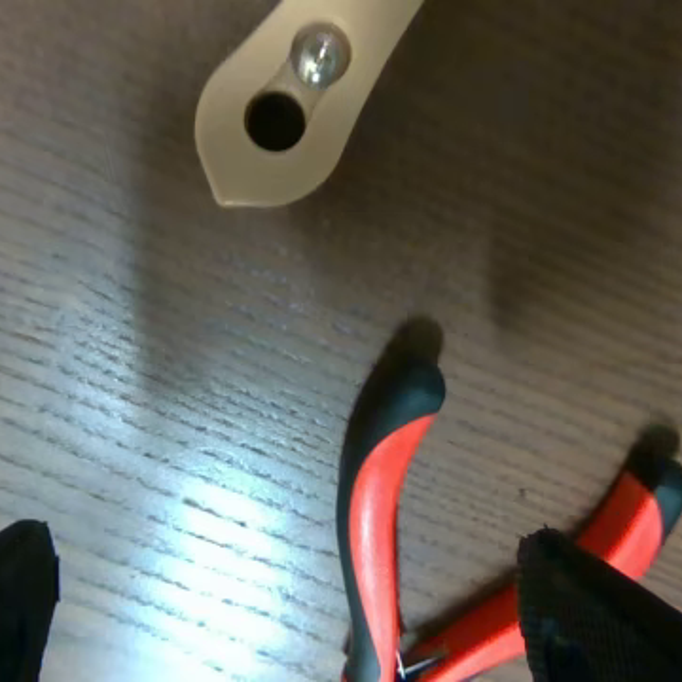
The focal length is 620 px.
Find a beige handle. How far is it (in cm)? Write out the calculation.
Position in the image: (258, 177)
Opposite edges: (232, 55), (354, 120)
Size in the image = sqrt((354 - 232)**2 + (120 - 55)**2) = 138 px
Actual size ~ 2.2 cm
Distance = focal length * actual size / size in the image = 620 * 2.2 / 138 = 9.9 cm
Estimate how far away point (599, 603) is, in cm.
7.2
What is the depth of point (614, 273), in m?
0.13
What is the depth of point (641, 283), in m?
0.13
